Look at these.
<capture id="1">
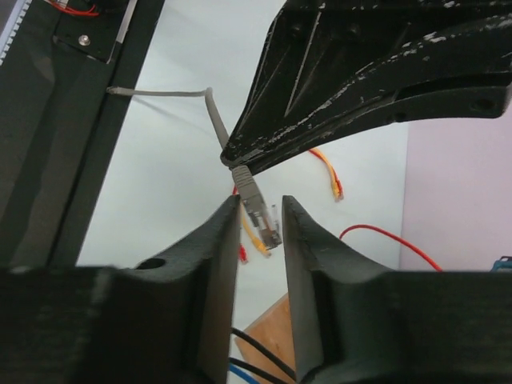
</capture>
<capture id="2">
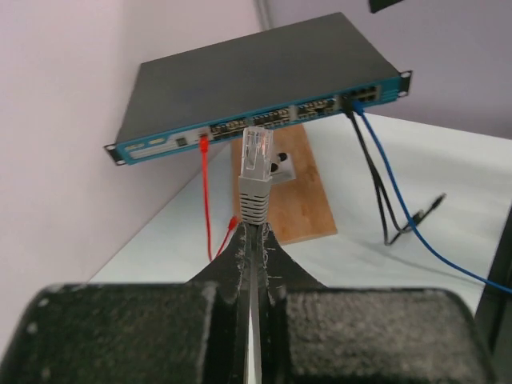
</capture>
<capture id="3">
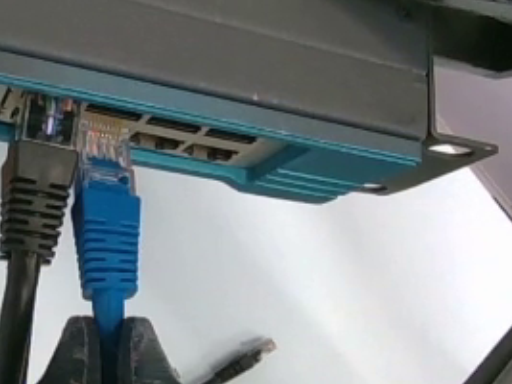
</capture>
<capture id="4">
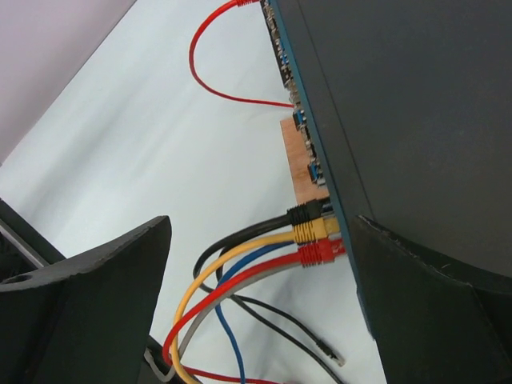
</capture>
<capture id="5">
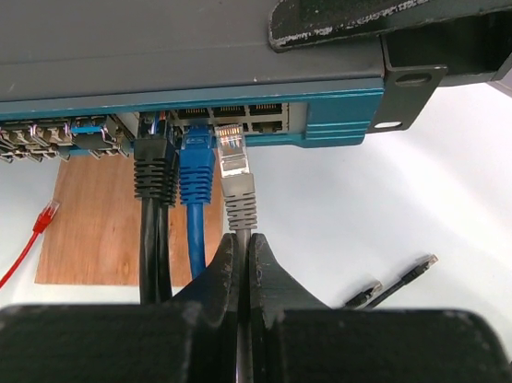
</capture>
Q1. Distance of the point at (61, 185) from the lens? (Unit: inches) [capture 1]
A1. 16.2

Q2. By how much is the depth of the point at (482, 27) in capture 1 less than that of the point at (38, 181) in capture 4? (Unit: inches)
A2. 23.5

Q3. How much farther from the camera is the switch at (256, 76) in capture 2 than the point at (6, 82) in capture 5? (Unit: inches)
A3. 15.6

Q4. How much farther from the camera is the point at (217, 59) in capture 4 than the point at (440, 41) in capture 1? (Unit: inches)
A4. 23.6

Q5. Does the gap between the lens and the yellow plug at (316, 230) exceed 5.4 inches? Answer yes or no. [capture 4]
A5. Yes

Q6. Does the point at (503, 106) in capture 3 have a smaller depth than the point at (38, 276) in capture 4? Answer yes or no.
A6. No

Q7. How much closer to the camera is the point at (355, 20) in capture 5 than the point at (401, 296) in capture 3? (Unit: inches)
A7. 16.7

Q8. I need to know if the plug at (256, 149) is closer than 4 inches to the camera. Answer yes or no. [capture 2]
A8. No

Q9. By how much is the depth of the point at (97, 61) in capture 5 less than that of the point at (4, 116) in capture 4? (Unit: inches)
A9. 23.4

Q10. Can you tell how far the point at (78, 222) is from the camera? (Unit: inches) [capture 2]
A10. 26.5

